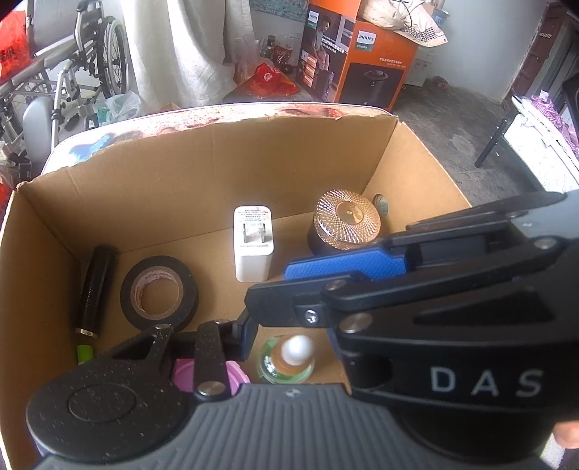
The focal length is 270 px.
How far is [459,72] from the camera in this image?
1.89 m

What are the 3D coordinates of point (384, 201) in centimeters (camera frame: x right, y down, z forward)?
(9.2, -4.5, 25.7)

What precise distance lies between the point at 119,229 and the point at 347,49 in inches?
46.71

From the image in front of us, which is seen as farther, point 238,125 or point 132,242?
point 132,242

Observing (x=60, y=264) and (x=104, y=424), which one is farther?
(x=60, y=264)

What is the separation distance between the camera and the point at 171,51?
78.9 cm

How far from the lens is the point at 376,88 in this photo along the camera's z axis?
1.16 meters

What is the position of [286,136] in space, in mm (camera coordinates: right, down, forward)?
(-4, -81, 186)

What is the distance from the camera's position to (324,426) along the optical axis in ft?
0.16

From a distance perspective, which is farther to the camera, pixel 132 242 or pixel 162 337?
pixel 132 242

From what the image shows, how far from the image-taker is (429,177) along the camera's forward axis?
197 millimetres

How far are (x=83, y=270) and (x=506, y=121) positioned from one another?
1.67 metres

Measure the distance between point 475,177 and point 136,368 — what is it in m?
1.61

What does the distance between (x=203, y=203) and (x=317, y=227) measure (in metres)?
0.10

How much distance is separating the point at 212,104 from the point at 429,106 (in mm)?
1496

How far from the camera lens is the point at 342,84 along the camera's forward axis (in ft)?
3.56

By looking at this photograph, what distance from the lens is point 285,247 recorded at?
24.3 centimetres

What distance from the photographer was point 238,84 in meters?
1.11

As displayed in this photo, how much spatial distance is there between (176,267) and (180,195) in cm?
5.7

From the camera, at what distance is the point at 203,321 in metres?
0.20

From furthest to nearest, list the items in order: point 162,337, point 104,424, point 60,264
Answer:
point 60,264
point 162,337
point 104,424

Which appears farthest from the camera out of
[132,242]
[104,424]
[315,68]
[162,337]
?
[315,68]

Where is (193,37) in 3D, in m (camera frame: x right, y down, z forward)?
(-0.366, -0.785, 0.731)
